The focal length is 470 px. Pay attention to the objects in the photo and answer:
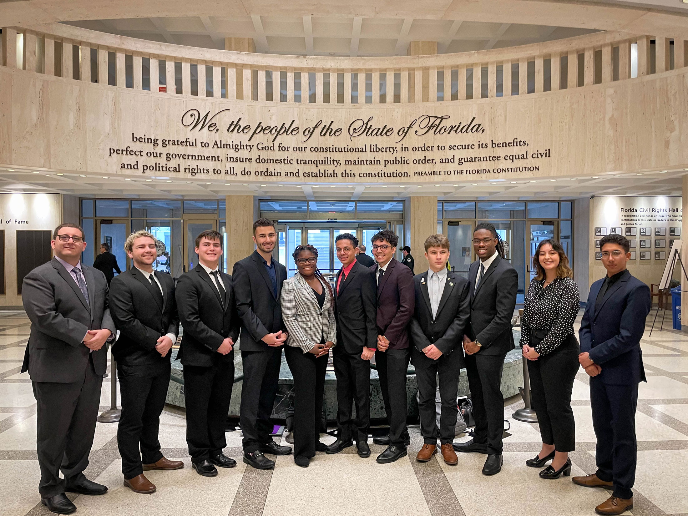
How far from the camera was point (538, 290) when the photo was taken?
3506mm

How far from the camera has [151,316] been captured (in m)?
3.34

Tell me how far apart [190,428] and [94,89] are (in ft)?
21.7

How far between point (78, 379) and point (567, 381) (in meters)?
3.36

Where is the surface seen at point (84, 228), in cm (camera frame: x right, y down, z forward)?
(-835, -96, 1498)

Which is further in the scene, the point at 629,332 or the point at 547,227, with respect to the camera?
the point at 547,227

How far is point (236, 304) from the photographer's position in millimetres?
3656

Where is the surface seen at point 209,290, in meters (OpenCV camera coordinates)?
(-1.03, 0.25, 3.54)

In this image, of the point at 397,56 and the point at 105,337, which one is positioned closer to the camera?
the point at 105,337

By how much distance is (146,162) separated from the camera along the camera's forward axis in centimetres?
819

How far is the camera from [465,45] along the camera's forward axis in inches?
457

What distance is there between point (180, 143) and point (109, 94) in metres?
1.34

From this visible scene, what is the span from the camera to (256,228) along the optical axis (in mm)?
3826

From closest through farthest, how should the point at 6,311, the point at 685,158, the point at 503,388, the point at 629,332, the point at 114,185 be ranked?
the point at 629,332, the point at 503,388, the point at 685,158, the point at 114,185, the point at 6,311

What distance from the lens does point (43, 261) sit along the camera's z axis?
44.2ft

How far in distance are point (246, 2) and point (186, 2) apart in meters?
0.41

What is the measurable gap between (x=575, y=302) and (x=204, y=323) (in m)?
2.72

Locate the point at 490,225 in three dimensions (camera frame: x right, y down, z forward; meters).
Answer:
(1.18, -0.26, 3.76)

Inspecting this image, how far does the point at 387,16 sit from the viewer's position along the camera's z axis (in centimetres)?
351

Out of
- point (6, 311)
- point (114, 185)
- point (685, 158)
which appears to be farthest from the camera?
point (6, 311)

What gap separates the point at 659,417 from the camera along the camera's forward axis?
4.82 metres

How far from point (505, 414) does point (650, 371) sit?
3.15 m

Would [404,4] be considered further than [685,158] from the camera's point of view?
No
